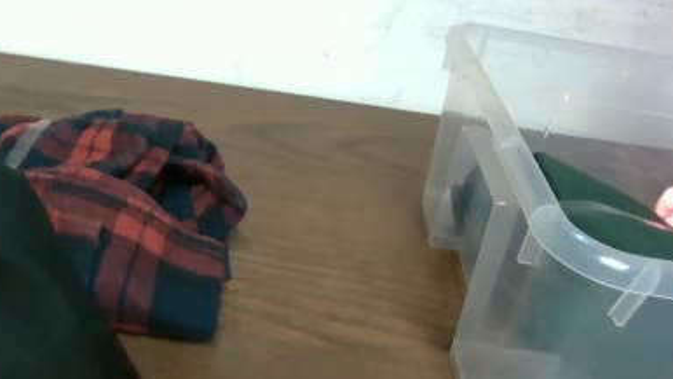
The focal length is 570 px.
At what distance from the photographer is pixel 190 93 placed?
57.6 cm

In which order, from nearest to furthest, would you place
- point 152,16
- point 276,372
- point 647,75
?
point 276,372 < point 647,75 < point 152,16

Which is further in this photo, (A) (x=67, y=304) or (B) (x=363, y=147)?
(B) (x=363, y=147)

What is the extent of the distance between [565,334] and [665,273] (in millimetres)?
42

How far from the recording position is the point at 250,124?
0.538 meters

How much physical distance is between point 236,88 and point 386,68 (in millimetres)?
158

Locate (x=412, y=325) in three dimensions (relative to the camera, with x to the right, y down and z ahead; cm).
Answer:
(4.5, 8.3, 35.0)

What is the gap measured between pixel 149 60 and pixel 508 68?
1.200 feet

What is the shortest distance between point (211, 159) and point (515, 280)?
0.222 m

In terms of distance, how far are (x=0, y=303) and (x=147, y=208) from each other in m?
0.095

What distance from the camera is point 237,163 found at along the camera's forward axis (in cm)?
47.4

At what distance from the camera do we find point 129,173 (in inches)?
12.76

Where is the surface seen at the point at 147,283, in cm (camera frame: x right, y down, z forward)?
(-9.8, 4.9, 28.1)

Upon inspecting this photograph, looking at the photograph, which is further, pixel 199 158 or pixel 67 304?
pixel 199 158

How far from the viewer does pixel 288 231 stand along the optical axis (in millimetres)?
407

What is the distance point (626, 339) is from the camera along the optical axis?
0.741 feet

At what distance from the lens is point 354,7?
0.579m

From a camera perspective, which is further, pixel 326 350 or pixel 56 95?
pixel 56 95

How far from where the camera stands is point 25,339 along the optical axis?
214 millimetres

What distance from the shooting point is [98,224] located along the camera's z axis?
0.280 metres

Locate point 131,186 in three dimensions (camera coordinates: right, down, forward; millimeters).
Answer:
(-113, -2, 301)

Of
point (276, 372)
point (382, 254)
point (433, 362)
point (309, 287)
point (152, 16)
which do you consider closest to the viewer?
point (276, 372)

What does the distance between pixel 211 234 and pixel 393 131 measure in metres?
0.276
